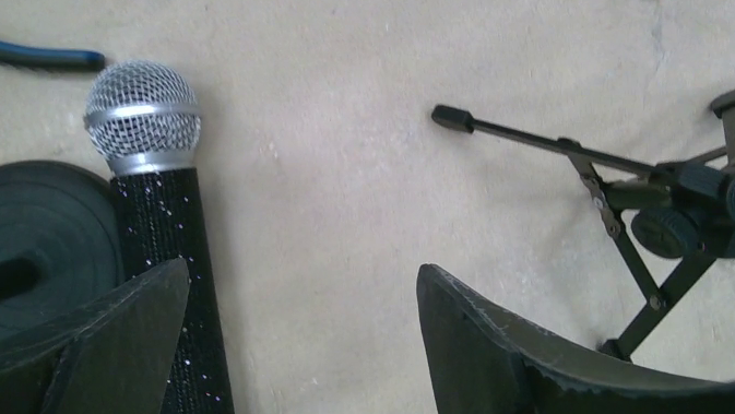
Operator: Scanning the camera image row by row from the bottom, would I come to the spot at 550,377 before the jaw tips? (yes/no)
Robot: yes
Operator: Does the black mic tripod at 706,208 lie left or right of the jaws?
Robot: right
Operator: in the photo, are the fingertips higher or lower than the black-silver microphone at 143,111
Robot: lower
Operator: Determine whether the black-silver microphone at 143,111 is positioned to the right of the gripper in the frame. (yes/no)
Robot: no
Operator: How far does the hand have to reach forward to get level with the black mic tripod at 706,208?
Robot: approximately 2.8 cm
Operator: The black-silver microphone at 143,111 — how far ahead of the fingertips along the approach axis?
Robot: approximately 7.4 cm
